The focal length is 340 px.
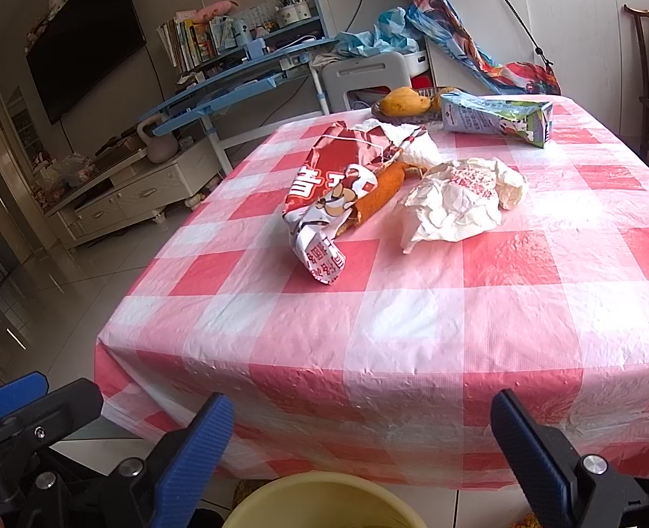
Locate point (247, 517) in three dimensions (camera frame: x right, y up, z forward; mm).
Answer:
(-84, -245, 264)

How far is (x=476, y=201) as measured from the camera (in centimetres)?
19.4

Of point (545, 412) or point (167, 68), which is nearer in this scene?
point (545, 412)

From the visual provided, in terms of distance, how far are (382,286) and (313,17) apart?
1427 mm

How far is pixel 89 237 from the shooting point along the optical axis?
2050mm

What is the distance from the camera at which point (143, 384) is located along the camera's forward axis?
0.880 feet

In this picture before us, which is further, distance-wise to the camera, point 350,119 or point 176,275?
point 350,119

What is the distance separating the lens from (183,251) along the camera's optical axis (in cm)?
32.1

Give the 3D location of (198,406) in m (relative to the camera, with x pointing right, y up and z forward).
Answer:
(-0.111, -0.117, 0.261)

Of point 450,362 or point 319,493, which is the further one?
point 319,493

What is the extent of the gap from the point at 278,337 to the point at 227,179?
1.051 ft

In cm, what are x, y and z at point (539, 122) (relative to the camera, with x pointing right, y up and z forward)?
(20.5, 14.7, 26.8)

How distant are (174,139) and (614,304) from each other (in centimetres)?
179.4

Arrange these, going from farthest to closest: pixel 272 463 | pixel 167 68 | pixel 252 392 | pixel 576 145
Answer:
pixel 167 68, pixel 272 463, pixel 576 145, pixel 252 392

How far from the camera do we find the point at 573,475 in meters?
0.05

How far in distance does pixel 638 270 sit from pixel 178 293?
0.33 m

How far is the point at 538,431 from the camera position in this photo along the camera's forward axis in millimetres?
70

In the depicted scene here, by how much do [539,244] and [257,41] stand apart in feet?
4.11

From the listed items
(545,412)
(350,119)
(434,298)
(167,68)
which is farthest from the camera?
(167,68)

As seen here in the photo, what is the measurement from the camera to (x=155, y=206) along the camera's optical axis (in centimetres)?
167.8

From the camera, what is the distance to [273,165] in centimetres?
44.1

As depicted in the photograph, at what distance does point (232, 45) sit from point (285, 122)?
0.50 metres

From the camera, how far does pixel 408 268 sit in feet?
0.66
